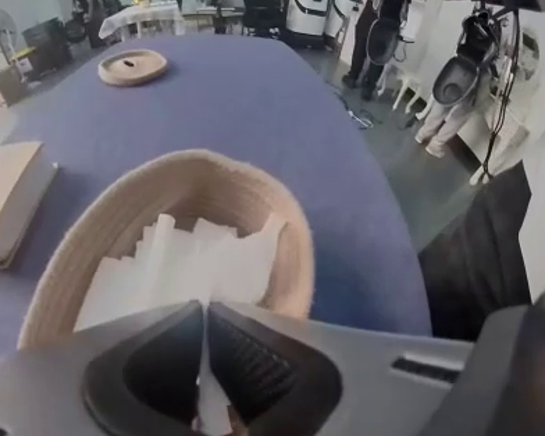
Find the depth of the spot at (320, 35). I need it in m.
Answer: ~3.0 m
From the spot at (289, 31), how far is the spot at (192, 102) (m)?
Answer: ~4.0 m
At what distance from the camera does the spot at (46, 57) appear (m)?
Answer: ~1.6 m
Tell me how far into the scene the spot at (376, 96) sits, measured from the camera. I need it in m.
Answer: ~2.4 m
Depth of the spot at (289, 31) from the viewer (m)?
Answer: ~2.9 m
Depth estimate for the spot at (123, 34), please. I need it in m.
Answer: ~1.0 m
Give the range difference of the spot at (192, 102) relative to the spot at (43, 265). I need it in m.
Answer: ~0.2 m
